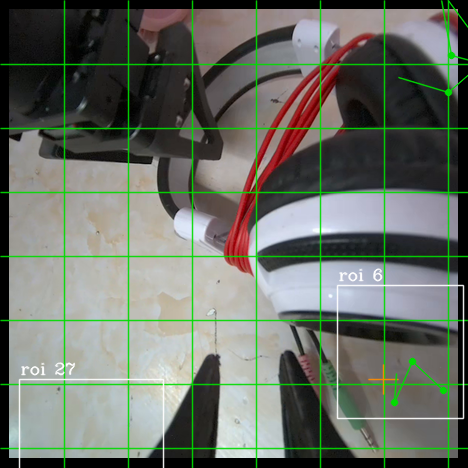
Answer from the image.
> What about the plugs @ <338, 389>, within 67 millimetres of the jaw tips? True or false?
false
